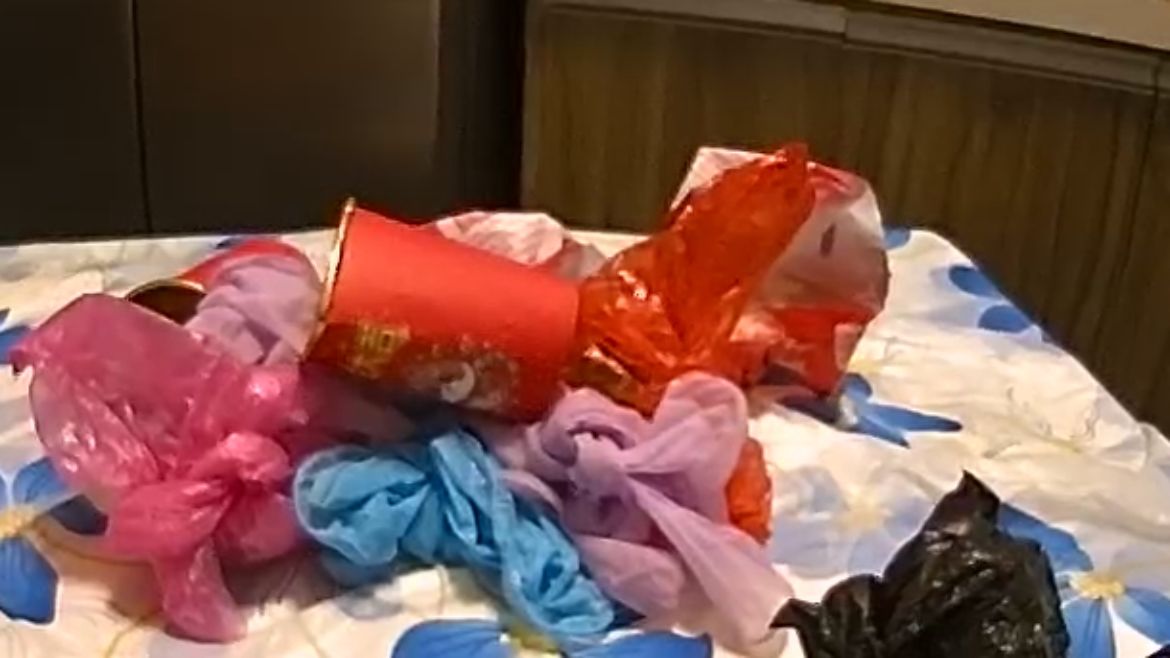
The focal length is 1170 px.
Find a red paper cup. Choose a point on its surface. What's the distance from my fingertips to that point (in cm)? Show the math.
Where the fingertips would meet: pixel (645, 656), depth ≈ 13.1 cm
Red paper cup: pixel (432, 317), depth ≈ 36.8 cm
Ahead = object depth − fingertip depth = 36.8 − 13.1 = 23.7 cm
Right of the fingertips ≈ -6.8 cm
Down from the fingertips ≈ -4.5 cm
Total distance = √(ahead² + right² + down²) = √(23.7² + (-6.8)² + (-4.5)²) = 25.1 cm
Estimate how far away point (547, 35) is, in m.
1.140
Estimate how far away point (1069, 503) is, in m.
0.443
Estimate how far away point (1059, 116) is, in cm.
102.7
